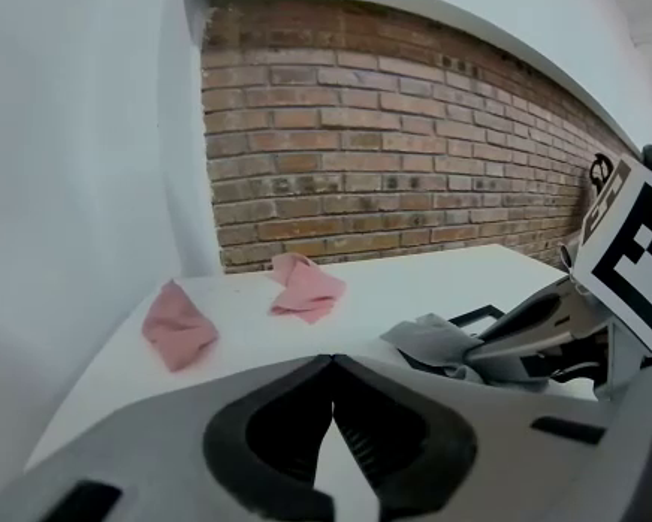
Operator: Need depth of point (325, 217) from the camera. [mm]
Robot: Approx. 621 millimeters
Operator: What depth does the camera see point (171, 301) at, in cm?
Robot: Approx. 24.8 centimeters
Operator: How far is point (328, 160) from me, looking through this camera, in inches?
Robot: Approx. 22.5 inches
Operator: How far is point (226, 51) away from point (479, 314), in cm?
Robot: Approx. 76.8 centimeters
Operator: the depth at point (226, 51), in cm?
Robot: Approx. 41.5 centimeters
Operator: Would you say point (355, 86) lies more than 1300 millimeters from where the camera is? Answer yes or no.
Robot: No
